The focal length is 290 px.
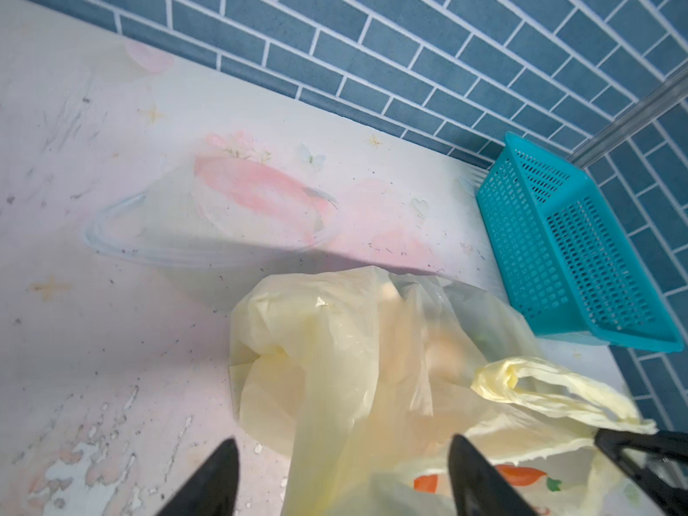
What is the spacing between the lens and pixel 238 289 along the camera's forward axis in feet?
0.961

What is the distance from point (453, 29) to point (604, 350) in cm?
59.8

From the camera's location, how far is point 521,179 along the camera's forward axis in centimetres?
47.6

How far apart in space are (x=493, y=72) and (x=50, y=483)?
724mm

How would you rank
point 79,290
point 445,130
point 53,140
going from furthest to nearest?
point 445,130 > point 53,140 > point 79,290

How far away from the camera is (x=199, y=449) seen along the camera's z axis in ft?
0.721

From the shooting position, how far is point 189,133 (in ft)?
1.174

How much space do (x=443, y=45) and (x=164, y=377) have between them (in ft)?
1.842

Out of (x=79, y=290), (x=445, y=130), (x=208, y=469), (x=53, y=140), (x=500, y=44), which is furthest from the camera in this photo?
(x=445, y=130)

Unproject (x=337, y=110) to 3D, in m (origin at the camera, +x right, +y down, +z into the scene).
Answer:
(-0.013, -0.246, 0.543)

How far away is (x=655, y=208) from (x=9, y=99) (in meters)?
0.990

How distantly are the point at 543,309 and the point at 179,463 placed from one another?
18.66 inches

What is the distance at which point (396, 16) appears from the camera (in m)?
0.439

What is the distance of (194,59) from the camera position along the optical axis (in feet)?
1.463

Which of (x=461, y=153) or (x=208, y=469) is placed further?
(x=461, y=153)

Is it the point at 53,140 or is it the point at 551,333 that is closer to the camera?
the point at 53,140

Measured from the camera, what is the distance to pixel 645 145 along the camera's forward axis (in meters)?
0.620

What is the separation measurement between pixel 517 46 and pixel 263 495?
668mm

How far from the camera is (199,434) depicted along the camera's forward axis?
224 mm

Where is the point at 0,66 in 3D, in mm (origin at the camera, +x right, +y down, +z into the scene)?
(-340, -178, 300)

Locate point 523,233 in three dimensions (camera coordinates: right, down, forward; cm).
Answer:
(28.6, -3.4, 46.7)

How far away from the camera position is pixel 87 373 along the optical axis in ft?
0.702

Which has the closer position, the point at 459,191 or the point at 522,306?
the point at 522,306
